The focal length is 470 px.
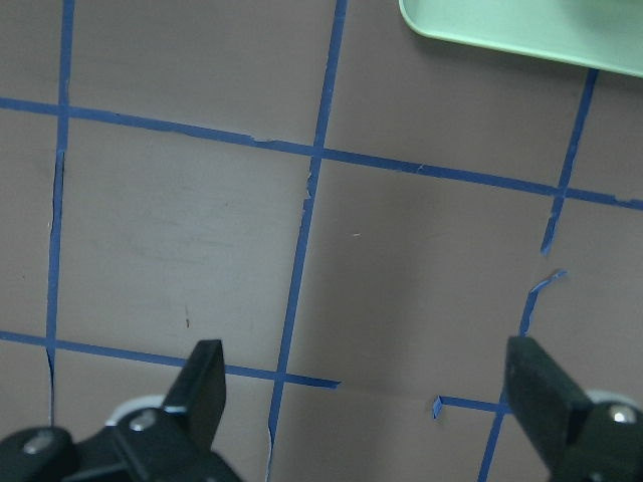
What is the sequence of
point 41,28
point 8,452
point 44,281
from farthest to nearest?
point 44,281, point 41,28, point 8,452

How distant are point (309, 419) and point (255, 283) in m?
0.16

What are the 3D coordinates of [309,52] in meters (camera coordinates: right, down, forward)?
(-0.018, -0.169, 0.425)

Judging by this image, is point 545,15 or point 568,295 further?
point 568,295

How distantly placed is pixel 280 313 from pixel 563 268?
28.7 centimetres

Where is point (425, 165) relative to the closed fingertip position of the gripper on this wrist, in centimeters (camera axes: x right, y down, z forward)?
(8.0, -10.9, 28.8)

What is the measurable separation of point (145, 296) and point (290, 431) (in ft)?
0.69

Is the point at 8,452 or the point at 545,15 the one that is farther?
the point at 545,15

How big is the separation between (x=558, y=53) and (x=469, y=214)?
0.16 m

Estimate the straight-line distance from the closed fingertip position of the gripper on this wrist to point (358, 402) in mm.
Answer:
365

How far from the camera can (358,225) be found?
459 mm

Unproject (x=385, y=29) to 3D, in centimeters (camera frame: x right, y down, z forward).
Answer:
(5.0, -18.9, 42.2)

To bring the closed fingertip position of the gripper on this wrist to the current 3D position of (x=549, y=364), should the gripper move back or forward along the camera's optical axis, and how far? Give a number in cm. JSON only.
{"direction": "back", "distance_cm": 3.4}

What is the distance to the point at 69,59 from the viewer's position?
1.394 ft

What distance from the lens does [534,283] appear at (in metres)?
0.47

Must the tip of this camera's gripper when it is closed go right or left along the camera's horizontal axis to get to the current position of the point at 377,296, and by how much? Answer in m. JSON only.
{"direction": "right", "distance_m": 0.036}

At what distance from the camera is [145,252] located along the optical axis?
0.46 metres

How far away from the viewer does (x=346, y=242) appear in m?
0.46

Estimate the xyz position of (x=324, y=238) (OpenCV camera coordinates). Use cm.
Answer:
(-0.6, -0.1, 46.1)

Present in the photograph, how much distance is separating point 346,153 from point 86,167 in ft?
0.81

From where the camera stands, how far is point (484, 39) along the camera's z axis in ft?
1.39

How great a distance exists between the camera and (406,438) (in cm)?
50.8

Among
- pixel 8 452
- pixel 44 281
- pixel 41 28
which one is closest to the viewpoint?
pixel 8 452

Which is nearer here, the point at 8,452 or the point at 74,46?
the point at 8,452

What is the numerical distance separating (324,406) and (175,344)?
16.8cm

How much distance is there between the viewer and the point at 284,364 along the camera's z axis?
19.24 inches

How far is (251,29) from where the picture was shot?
421 mm
